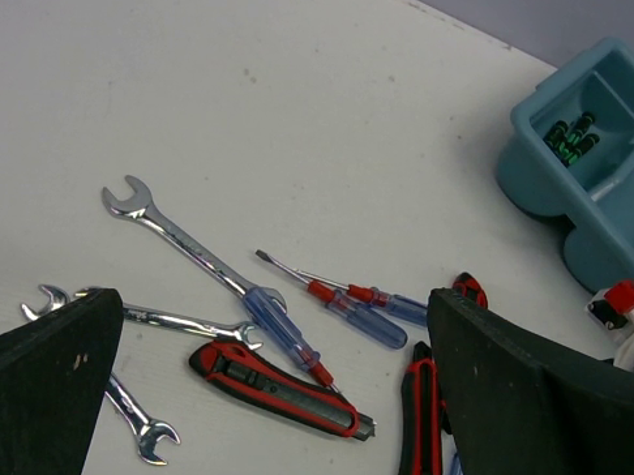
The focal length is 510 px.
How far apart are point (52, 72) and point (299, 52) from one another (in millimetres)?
256

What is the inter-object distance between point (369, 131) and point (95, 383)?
1.561ft

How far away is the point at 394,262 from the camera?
507 mm

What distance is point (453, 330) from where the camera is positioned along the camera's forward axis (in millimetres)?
129

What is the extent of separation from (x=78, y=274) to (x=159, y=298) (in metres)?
0.06

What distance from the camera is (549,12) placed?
69.2cm

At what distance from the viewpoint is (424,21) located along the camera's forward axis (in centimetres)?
68.1

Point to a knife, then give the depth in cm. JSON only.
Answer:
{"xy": [285, 392], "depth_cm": 39.2}

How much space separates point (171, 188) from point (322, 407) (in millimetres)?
224

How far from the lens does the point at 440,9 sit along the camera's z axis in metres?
0.70

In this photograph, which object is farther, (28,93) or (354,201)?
(354,201)

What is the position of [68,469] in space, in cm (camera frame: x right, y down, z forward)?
(-5.7, 5.3, 11.2)

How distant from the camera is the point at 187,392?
380 millimetres

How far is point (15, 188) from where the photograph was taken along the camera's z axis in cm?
38.4

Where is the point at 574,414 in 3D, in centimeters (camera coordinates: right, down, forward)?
(3.7, 2.5, 7.4)

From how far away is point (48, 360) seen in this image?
103 millimetres

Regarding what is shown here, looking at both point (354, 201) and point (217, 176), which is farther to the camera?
point (354, 201)

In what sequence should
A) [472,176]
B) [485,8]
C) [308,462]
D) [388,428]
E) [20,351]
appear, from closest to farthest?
[20,351], [308,462], [388,428], [472,176], [485,8]
